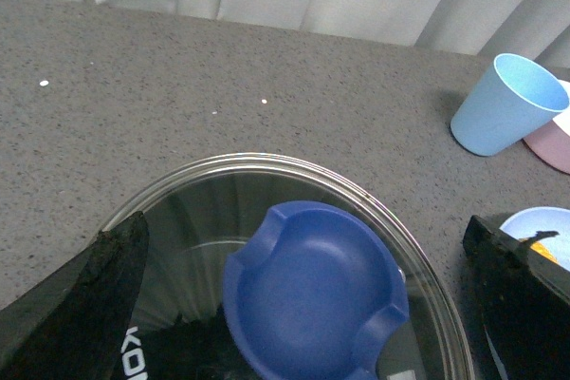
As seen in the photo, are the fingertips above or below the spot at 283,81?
below
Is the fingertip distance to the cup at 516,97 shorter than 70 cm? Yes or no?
yes
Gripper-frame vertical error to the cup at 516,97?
5.3 cm down
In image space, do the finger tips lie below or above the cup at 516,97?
below
